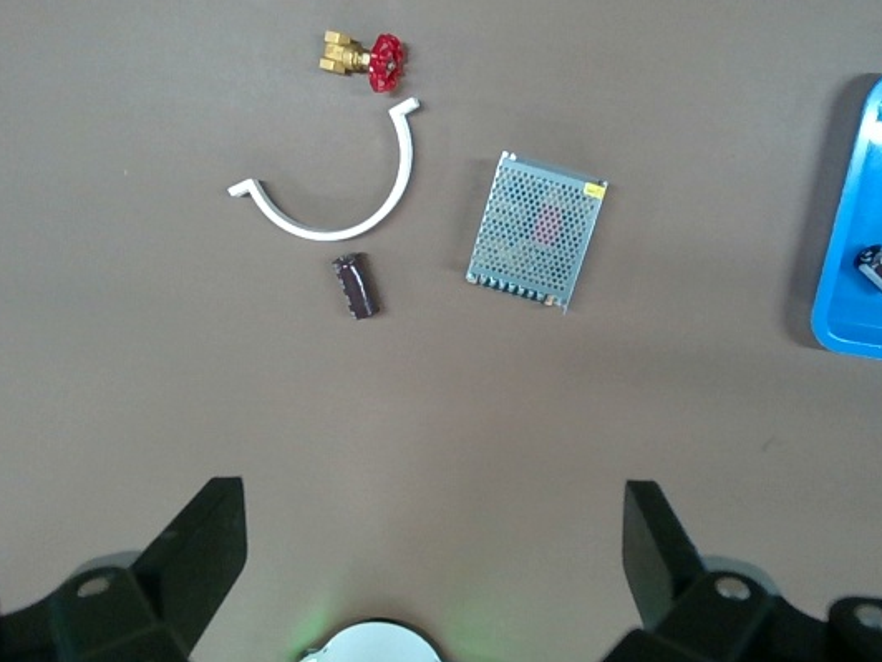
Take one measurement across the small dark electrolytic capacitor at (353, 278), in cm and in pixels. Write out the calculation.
True span ≈ 6.3 cm
Edge pixels: (346, 254), (364, 317)
Apparent span = √((364 − 346)² + (317 − 254)²) = 66 px
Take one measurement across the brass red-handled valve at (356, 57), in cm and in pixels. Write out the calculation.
True span ≈ 7.3 cm
Edge pixels: (324, 51), (402, 66)
Apparent span = √((402 − 324)² + (66 − 51)²) = 79 px
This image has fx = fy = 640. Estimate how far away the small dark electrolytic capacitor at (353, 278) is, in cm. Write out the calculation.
Distance = focal length × true span / apparent span = 640 × 6.3 / 66 = 61.1 cm
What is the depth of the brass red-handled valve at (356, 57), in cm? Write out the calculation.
Distance = focal length × true span / apparent span = 640 × 7.3 / 79 = 59.1 cm
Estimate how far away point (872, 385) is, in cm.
64.3
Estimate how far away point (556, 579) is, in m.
0.698
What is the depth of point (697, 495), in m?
0.673
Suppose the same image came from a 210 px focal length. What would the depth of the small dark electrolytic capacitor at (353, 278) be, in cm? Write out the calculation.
Distance = focal length × true span / apparent span = 210 × 6.3 / 66 = 20.0 cm
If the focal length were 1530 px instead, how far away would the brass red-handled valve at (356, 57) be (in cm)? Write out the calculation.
Distance = focal length × true span / apparent span = 1530 × 7.3 / 79 = 141.4 cm
